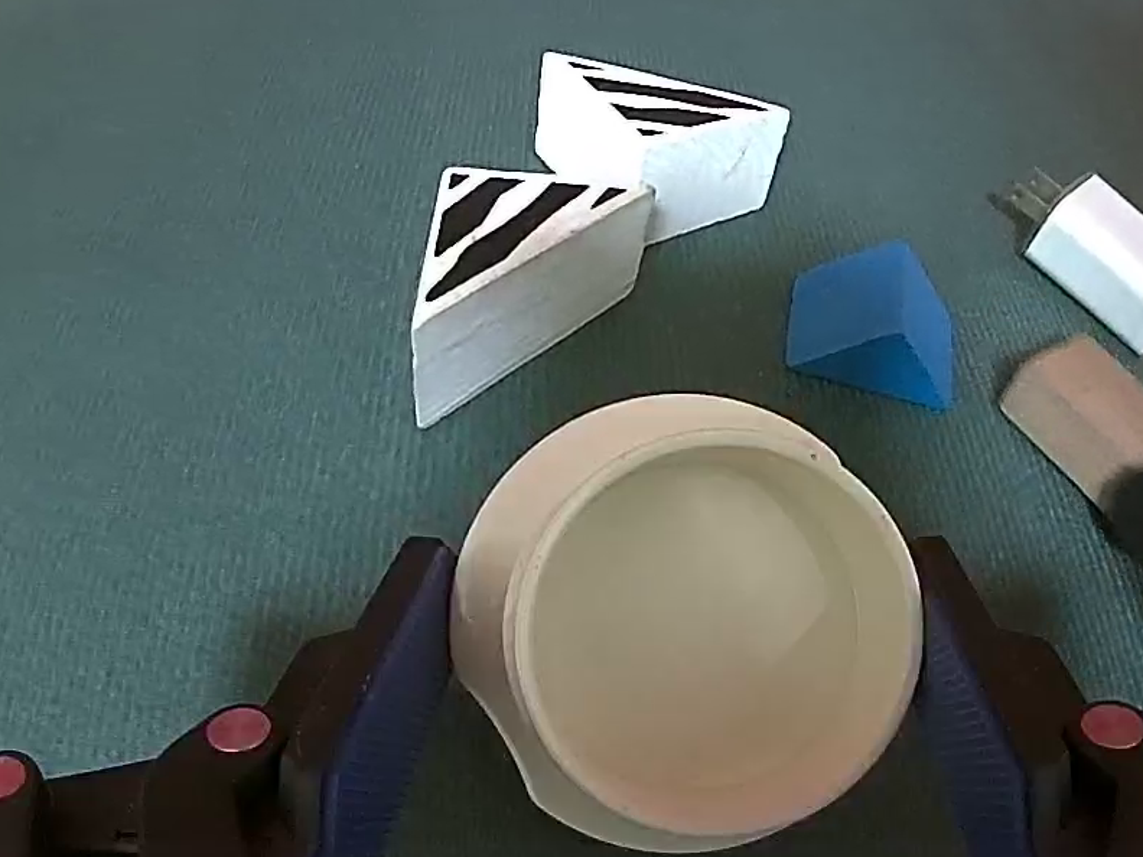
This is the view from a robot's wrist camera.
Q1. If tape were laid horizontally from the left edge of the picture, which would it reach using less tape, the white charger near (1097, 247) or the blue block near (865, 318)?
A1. The blue block.

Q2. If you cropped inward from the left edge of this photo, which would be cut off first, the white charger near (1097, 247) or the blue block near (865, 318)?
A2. The blue block.

